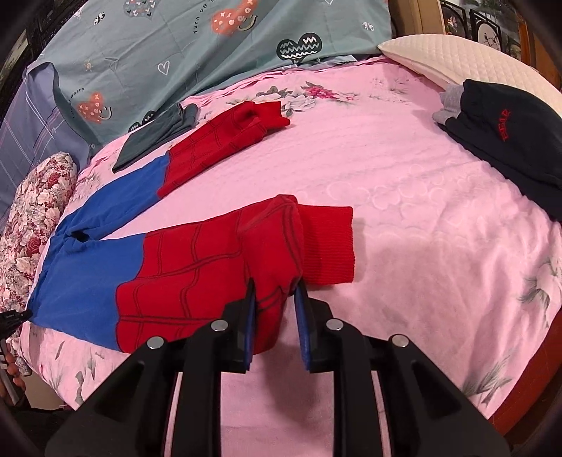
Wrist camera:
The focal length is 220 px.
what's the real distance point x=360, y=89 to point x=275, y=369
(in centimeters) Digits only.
55.1
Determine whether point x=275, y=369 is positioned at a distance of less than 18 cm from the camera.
Yes.
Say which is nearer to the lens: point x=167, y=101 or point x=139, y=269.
point x=139, y=269
